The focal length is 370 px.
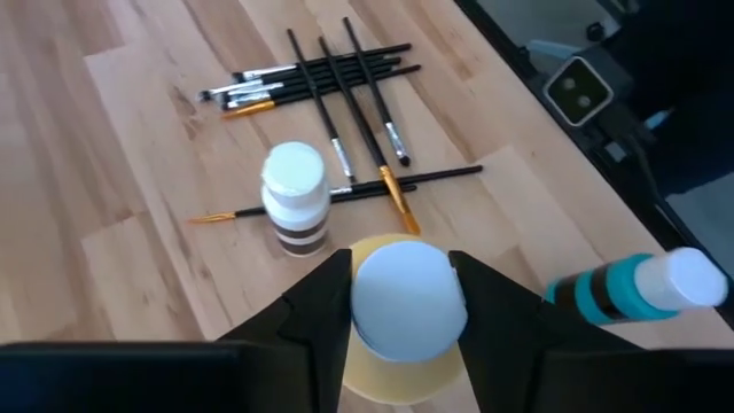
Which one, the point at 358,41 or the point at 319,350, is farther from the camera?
the point at 358,41

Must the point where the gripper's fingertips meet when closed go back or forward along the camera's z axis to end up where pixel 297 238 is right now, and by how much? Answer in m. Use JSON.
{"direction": "forward", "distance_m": 0.096}

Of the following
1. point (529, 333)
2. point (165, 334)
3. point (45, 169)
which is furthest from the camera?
point (45, 169)

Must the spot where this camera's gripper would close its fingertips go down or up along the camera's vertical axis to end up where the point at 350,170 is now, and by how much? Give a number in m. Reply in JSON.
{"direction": "up", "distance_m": 0.048}

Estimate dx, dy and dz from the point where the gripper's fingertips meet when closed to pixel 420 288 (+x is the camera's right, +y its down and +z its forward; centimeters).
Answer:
(0.1, -0.1, -2.5)

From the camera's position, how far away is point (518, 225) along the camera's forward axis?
0.911 feet

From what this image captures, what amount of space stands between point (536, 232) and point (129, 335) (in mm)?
281

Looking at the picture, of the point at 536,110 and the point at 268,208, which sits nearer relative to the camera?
the point at 268,208

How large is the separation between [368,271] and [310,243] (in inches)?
5.58

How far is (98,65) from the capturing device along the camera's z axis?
286 millimetres

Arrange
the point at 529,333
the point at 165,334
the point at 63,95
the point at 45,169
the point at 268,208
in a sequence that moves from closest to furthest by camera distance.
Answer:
the point at 529,333, the point at 268,208, the point at 165,334, the point at 45,169, the point at 63,95

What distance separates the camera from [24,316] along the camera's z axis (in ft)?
0.717

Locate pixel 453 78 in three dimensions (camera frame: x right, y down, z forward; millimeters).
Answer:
(73, -114, 322)

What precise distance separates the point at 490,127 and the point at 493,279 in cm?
24.8

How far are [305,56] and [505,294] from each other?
29.0cm

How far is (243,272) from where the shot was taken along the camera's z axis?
24.3cm

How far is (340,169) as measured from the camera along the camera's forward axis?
27.7cm

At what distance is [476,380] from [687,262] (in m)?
0.149

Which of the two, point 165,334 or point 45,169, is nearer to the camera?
point 165,334

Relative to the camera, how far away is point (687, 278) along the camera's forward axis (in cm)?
16.7

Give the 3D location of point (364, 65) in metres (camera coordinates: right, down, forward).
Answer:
(-0.004, -0.118, 0.305)

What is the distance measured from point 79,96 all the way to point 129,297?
16.1 cm

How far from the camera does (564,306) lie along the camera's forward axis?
23.6cm

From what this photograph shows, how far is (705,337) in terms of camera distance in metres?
0.263

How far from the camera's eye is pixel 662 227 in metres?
0.289

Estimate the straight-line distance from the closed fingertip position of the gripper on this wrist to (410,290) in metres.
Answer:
0.025

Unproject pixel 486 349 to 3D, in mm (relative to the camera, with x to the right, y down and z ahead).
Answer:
(25, 30, 79)
